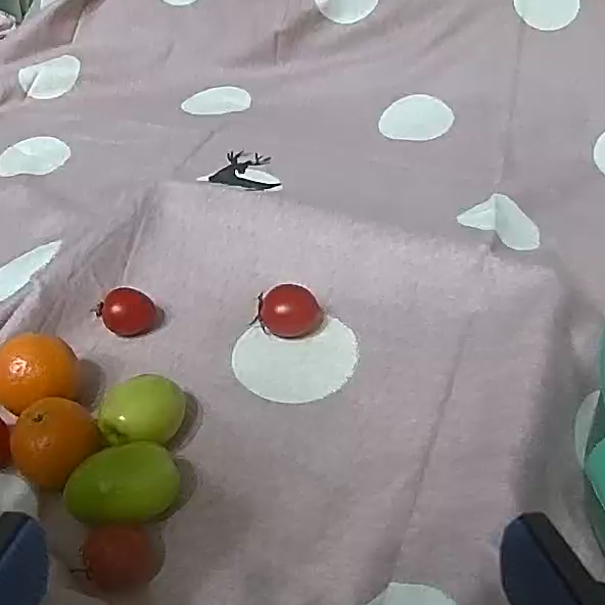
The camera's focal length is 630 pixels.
### A person stands in front of the camera, facing it. Which of their hands, right or left, is nearer to the green fruit seen at (127, 483)?
right

### Would the green fruit seen at (127, 483) mostly fit inside a crop of the image's right half?
no

